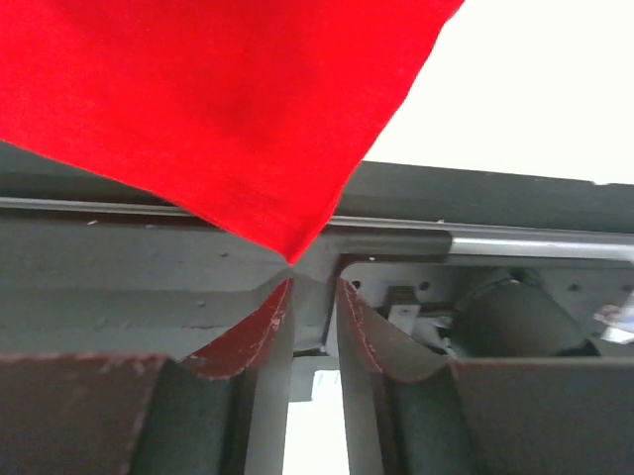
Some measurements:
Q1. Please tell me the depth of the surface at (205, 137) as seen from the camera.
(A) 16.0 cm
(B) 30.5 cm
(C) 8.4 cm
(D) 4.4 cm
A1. A

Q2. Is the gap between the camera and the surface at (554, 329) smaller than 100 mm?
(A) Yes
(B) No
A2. B

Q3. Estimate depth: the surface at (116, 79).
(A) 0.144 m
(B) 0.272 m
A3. A

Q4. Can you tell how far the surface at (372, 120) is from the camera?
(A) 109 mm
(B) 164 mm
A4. B

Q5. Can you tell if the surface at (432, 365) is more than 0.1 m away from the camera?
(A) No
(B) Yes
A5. A

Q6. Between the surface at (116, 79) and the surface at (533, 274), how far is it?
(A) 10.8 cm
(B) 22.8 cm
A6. B

